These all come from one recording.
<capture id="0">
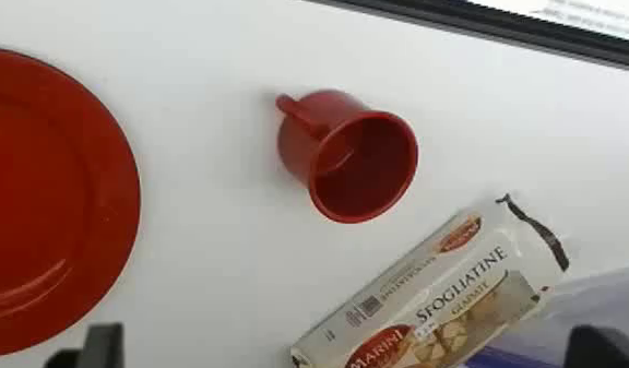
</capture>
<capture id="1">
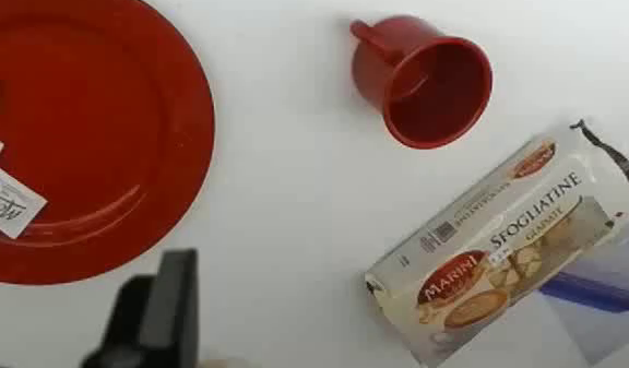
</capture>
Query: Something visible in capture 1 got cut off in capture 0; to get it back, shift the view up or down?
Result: Down.
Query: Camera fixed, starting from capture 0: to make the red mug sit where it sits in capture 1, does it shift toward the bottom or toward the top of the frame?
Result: Toward the top.
